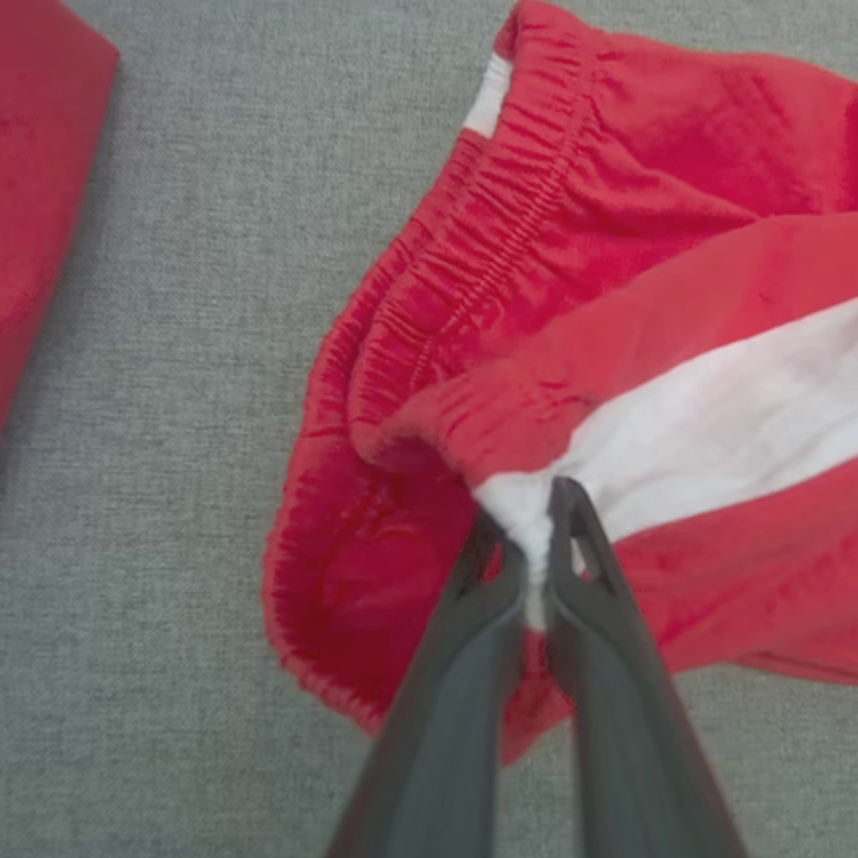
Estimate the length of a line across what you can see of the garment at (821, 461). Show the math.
True size ≈ 15.0 cm
Opposite edges: (821, 70), (821, 679)
Size in the image = 679 - 70 = 609 px
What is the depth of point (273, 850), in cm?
14.2
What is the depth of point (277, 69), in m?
0.167
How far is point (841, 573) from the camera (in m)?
0.130
